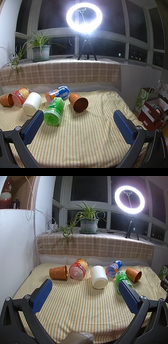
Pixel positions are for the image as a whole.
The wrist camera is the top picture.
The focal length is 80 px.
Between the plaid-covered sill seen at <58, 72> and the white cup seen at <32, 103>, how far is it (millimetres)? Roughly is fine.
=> 246 millimeters
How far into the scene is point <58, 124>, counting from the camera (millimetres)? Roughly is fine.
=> 264 millimeters
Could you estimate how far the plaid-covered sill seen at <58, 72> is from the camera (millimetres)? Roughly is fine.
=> 462 millimeters
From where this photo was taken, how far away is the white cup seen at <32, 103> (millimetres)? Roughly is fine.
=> 271 millimeters
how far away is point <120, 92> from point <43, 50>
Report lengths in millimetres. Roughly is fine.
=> 654 millimeters
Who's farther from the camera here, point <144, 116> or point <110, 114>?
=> point <144, 116>
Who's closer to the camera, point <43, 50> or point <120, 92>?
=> point <43, 50>
